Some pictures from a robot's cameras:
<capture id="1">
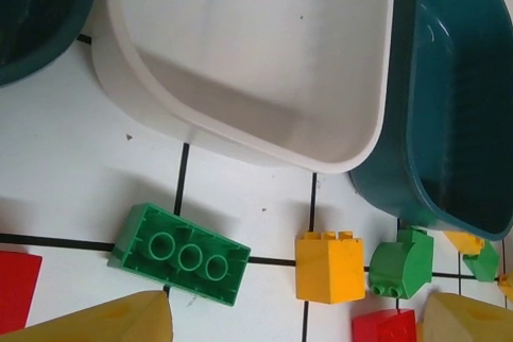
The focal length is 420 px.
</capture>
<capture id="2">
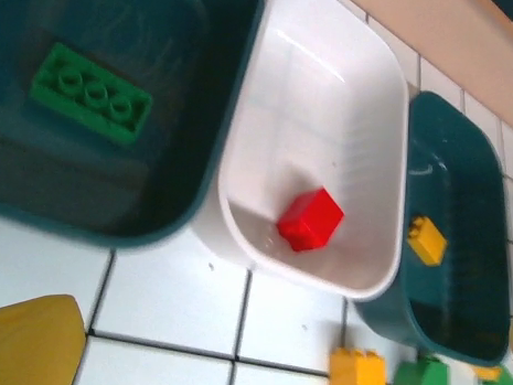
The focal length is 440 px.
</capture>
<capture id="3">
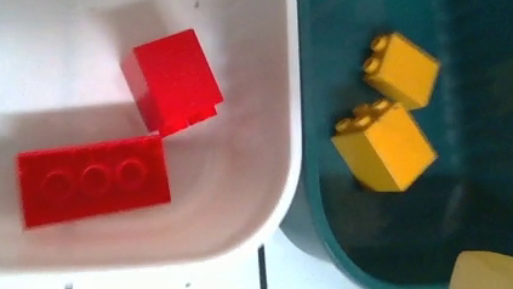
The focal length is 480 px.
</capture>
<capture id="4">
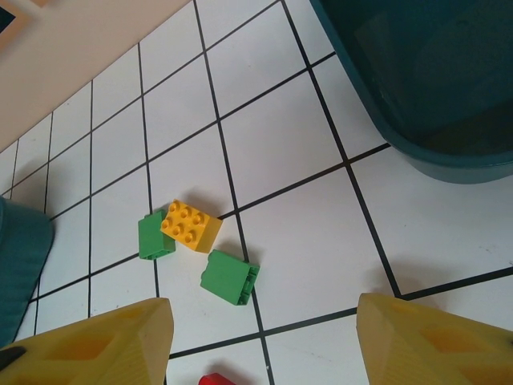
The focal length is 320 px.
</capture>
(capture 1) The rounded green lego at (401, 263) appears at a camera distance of 0.31 m.
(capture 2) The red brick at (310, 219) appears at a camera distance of 0.33 m.
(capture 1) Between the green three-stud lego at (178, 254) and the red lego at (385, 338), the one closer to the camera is the green three-stud lego.
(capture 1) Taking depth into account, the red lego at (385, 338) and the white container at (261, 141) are 0.18 m apart.
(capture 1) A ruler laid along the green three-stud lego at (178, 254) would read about 0.07 m.
